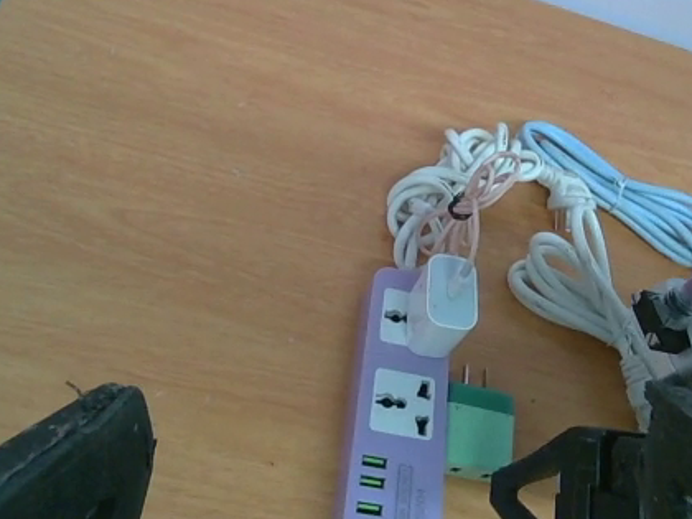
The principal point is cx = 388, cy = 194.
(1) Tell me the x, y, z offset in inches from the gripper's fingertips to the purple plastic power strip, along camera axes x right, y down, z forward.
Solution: [0.0, 4.3, 8.6]
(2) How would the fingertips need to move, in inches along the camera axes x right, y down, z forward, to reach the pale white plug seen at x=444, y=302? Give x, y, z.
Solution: [1.1, 0.9, 9.3]
